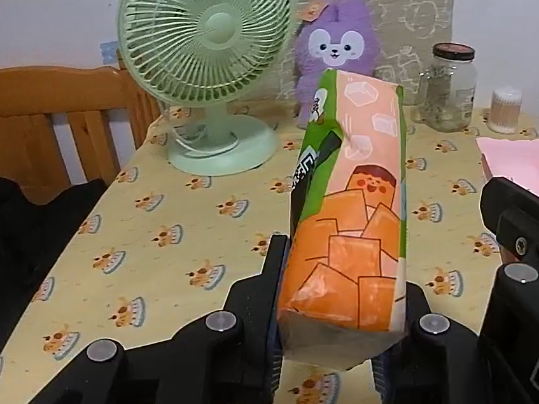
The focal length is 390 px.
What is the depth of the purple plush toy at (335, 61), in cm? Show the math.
True size ~ 13.2 cm
Edges: (296, 62), (377, 61)
Apparent size = sqrt((377 - 296)**2 + (62 - 61)**2) = 81 px
Depth = focal length * true size / apparent size = 390 * 13.2 / 81 = 63.6 cm
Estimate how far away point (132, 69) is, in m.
0.40
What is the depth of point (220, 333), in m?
0.07
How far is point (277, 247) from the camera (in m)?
0.11
